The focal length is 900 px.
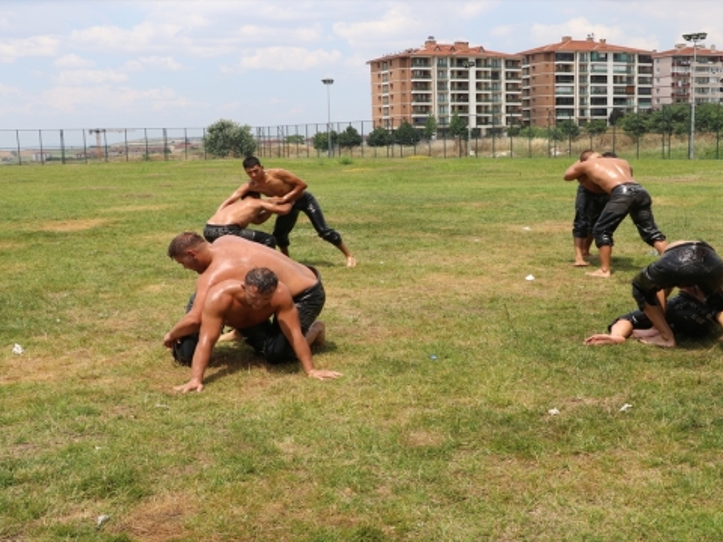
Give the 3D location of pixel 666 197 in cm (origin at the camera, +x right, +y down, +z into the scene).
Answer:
(736, -176, 2143)

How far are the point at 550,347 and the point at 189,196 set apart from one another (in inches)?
762

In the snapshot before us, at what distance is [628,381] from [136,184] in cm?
2853

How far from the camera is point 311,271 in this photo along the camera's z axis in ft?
23.8

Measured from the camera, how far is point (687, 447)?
491 cm

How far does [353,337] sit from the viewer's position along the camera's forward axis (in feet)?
25.6

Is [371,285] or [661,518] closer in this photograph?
[661,518]

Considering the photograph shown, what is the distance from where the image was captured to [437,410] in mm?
5693

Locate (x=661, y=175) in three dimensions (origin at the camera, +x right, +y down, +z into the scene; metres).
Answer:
(10.56, -3.36, 31.25)

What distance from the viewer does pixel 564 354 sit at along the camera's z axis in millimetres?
6922

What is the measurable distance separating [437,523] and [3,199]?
24.1 m

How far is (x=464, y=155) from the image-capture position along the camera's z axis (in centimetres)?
6267

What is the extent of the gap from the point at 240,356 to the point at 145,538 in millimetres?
3165

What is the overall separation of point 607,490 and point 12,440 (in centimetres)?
340

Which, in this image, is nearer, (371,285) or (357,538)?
(357,538)

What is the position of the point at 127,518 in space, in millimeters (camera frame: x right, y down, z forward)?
(-1096, 1162, 4299)

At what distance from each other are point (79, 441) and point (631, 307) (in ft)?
18.0

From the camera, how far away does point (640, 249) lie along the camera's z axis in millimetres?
12765

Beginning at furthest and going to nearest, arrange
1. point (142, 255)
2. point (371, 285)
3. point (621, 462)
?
point (142, 255) → point (371, 285) → point (621, 462)

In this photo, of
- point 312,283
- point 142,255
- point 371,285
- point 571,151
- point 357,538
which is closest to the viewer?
point 357,538

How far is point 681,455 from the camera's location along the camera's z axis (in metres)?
4.79

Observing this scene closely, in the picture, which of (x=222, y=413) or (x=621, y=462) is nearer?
(x=621, y=462)

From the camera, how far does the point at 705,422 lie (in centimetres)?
528
